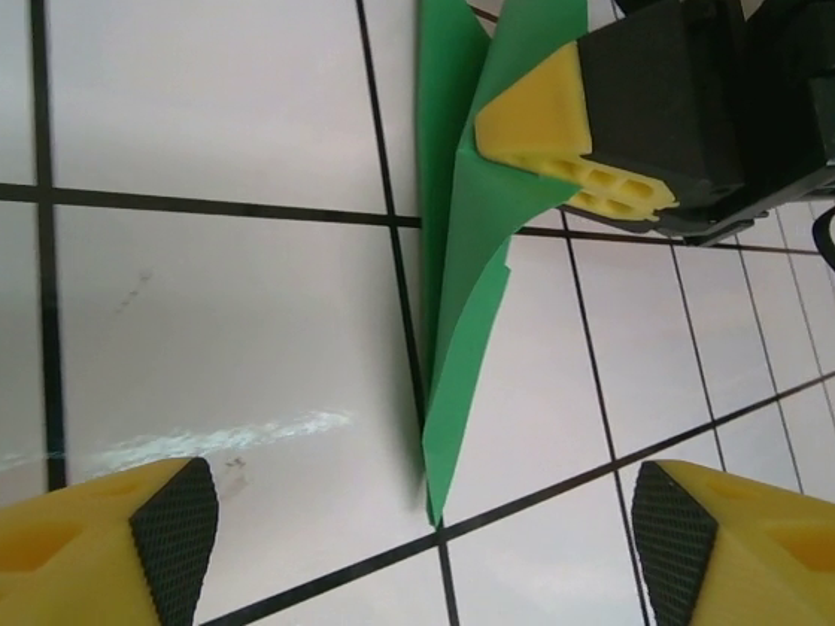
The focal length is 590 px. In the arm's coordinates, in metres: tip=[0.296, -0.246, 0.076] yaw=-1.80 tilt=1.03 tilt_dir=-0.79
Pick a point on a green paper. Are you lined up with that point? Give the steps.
Green paper: at (494, 200)
Going straight down, the gripper lands at: (233, 485)
Gap right in the picture ≈ 0.059 m
Gap up in the picture ≈ 0.083 m
Picture right, in the arm's axes = (cos(yaw), sin(yaw)) = (cos(-1.80), sin(-1.80)) = (-0.227, -0.974)
Picture up, in the arm's axes = (-sin(yaw), cos(yaw)) = (0.974, -0.227)
Move = gap right × picture right + gap up × picture up = 0.059 × (-0.227, -0.974) + 0.083 × (0.974, -0.227) = (0.067, -0.076) m
New position = tip + move = (0.296, -0.246) + (0.067, -0.076) = (0.363, -0.322) m
Distance to move = √(0.067² + (-0.076)²) = 0.101 m
Lined up (within 0.02 m)? 0.101 ≥ 0.02, so no
